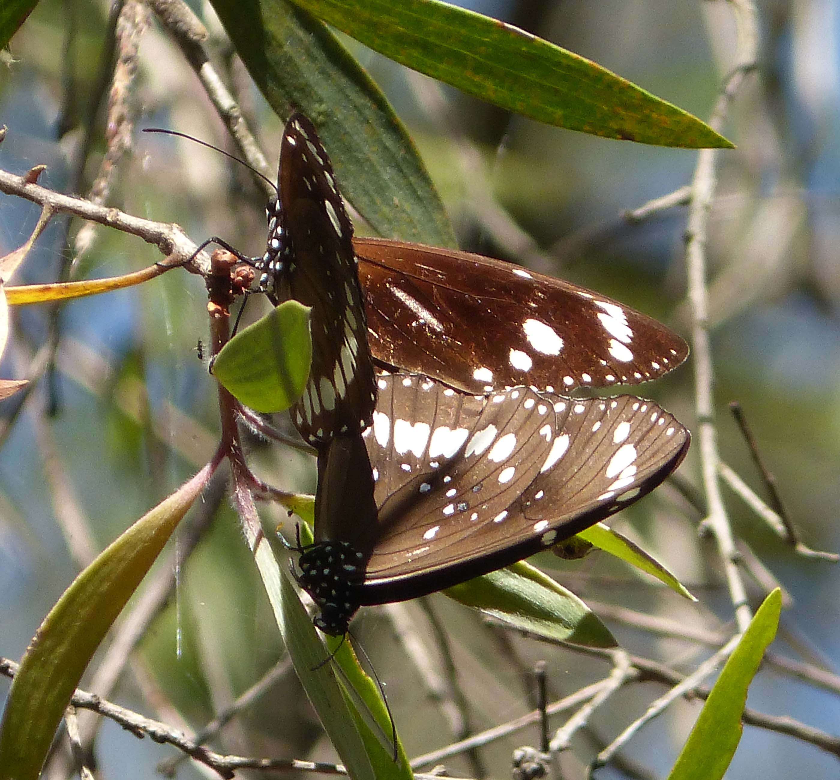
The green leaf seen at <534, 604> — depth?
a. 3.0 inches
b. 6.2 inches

b

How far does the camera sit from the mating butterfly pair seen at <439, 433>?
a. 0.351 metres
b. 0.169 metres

b

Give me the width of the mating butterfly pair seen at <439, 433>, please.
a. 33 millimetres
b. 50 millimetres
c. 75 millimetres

b

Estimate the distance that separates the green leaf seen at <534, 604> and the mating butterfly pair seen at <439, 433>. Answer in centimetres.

2.4 centimetres

